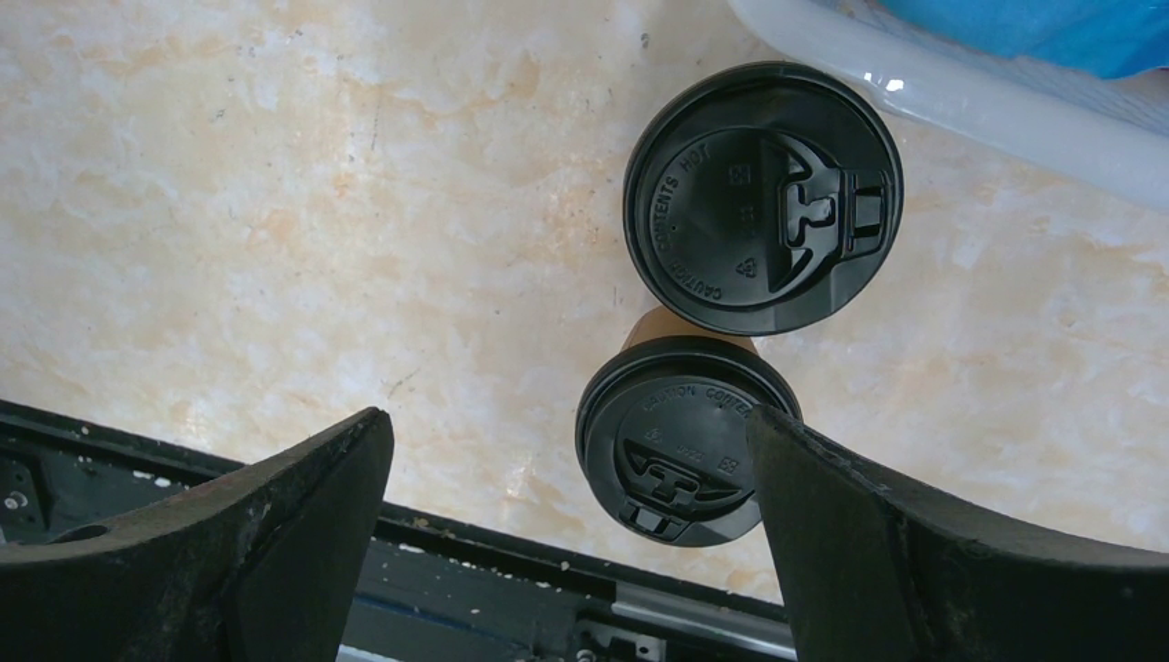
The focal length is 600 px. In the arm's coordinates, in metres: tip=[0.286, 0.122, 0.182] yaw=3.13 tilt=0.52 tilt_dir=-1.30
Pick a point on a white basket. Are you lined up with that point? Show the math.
White basket: pixel (1081, 123)
Spot straight below the gripper: (626, 257)
Error right in the image: about 0.130 m
Error up in the image: about 0.071 m
Image right, in the arm's axes = (cos(yaw), sin(yaw)) = (cos(3.13), sin(3.13)) = (-1.000, 0.012)
Image up, in the arm's axes = (-sin(yaw), cos(yaw)) = (-0.012, -1.000)
Move = error right * image right + error up * image up = 0.130 * (-1.000, 0.012) + 0.071 * (-0.012, -1.000) = (-0.131, -0.069) m
New position = tip + move = (0.286, 0.122) + (-0.131, -0.069) = (0.155, 0.053) m
Distance to move = sqrt((-0.131)^2 + (-0.069)^2) = 0.148 m
Lined up (within 0.02 m)? 0.148 >= 0.02, so no
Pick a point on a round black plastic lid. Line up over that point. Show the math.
Round black plastic lid: pixel (765, 192)
Spot straight below the gripper: (626, 257)
Error right in the image: about 0.050 m
Error up in the image: about 0.049 m
Image right, in the arm's axes = (cos(yaw), sin(yaw)) = (cos(3.13), sin(3.13)) = (-1.000, 0.012)
Image up, in the arm's axes = (-sin(yaw), cos(yaw)) = (-0.012, -1.000)
Move = error right * image right + error up * image up = 0.050 * (-1.000, 0.012) + 0.049 * (-0.012, -1.000) = (-0.051, -0.048) m
New position = tip + move = (0.286, 0.122) + (-0.051, -0.048) = (0.235, 0.074) m
Distance to move = sqrt((-0.051)^2 + (-0.048)^2) = 0.070 m
Already lined up (within 0.02 m)? 0.070 >= 0.02, so no
